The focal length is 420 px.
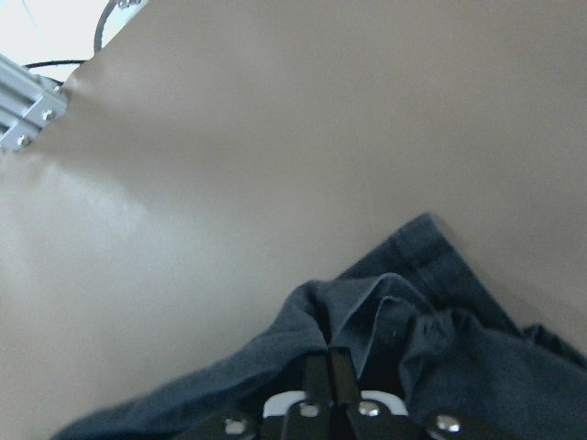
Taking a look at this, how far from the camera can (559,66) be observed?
24.0cm

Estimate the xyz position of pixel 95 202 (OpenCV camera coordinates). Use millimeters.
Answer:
(-158, -13, 337)

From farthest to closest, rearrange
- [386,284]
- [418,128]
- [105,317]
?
[105,317] > [418,128] > [386,284]

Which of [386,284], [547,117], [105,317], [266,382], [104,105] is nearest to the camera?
[266,382]

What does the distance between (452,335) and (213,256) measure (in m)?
0.155

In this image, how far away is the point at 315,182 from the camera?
10.67 inches

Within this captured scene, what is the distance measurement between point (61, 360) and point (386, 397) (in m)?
0.277

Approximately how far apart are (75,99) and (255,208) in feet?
0.747

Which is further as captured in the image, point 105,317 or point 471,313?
point 105,317

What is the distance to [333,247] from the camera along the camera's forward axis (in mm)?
250

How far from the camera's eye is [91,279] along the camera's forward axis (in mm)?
317

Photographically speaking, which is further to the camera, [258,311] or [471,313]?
[258,311]

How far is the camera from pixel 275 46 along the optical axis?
0.314 metres

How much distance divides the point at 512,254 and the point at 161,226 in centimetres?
22.6

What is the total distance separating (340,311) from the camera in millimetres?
193

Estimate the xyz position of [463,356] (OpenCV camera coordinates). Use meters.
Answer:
(0.076, 0.062, 0.191)

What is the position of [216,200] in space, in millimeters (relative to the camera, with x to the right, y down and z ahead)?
(-54, -13, 294)

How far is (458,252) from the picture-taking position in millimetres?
216

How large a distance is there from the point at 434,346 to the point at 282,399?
100 mm

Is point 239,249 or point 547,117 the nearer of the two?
point 547,117

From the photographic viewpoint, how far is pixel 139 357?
277 millimetres

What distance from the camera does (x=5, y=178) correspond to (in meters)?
0.390

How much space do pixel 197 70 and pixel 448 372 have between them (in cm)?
27.7
